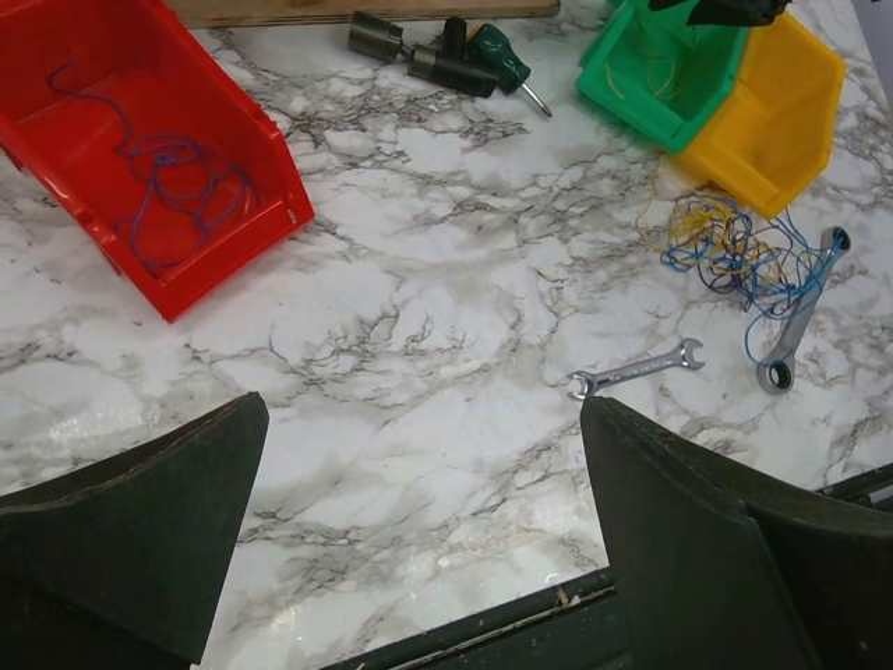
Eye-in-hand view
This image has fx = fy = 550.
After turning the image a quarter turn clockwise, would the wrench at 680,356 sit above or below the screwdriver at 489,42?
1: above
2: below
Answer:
2
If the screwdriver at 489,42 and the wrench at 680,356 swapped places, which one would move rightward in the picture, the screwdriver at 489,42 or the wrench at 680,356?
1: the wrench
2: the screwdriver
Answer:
2
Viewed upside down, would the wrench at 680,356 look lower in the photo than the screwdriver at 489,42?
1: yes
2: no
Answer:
2
